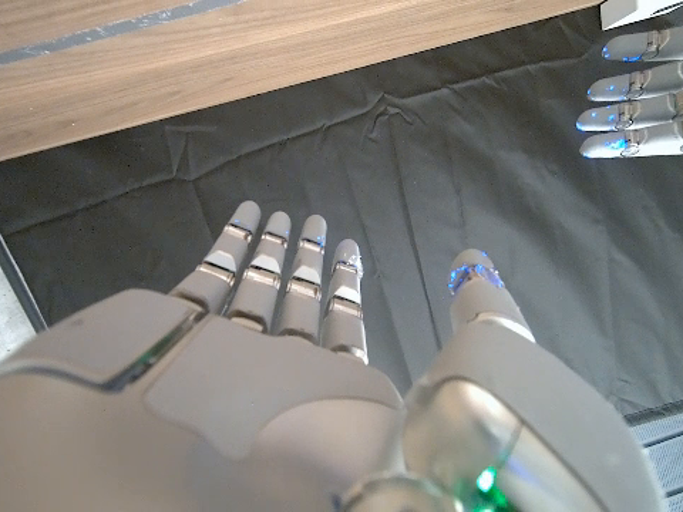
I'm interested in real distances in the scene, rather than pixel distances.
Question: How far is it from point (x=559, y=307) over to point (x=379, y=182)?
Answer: ~47.2 cm.

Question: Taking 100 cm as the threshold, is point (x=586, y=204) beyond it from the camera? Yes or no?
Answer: No.

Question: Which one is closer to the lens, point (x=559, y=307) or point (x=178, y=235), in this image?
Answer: Point (x=178, y=235).

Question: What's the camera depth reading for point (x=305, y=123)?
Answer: ~60.2 cm.

